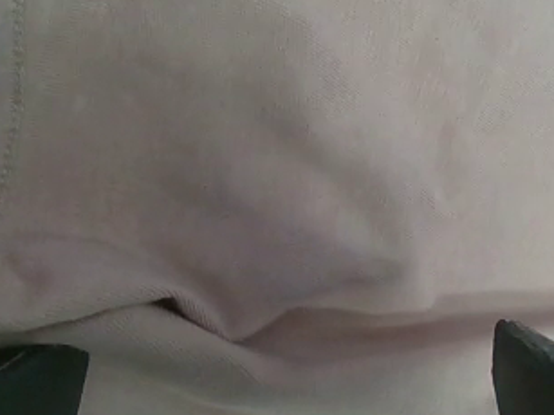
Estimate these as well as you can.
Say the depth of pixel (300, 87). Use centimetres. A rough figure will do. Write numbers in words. Fifteen centimetres.
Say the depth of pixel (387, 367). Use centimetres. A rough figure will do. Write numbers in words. Eighteen centimetres.
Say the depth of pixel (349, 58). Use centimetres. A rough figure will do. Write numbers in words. Fifteen centimetres.
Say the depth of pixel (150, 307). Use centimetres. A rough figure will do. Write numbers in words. Fifteen centimetres.
